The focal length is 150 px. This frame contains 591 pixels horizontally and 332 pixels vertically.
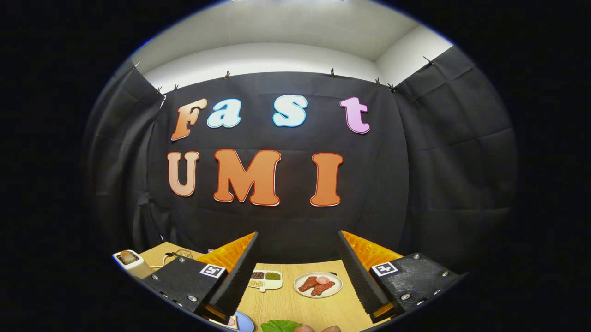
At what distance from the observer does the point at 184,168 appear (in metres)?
0.730

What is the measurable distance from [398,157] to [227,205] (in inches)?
39.89

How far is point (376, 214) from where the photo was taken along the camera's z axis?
73.4cm

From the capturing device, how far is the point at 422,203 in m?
0.633

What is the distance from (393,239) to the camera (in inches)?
27.94

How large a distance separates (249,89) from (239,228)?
957 millimetres

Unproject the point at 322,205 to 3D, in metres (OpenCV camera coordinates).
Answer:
(0.119, 0.193, 0.726)

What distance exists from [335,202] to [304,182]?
197mm

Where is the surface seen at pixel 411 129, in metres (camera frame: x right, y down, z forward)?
(0.708, -0.309, 0.727)

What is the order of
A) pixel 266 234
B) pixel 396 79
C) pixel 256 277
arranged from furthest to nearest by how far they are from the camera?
pixel 396 79, pixel 266 234, pixel 256 277

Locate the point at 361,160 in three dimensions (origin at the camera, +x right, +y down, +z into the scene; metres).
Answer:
(0.337, -0.073, 0.764)

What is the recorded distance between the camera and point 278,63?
91.6 cm

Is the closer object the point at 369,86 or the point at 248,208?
the point at 248,208

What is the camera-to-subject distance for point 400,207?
2.406 feet

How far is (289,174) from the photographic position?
735 mm

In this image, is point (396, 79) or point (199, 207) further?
point (396, 79)

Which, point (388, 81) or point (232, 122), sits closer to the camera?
point (232, 122)

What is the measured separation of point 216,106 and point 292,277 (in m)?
1.164

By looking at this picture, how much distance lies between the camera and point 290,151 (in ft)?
2.458

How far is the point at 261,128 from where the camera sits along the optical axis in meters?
0.764

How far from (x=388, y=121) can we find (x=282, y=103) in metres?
0.670

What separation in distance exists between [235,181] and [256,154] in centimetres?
19.3

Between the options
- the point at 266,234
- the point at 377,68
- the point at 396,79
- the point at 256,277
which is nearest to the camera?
the point at 256,277
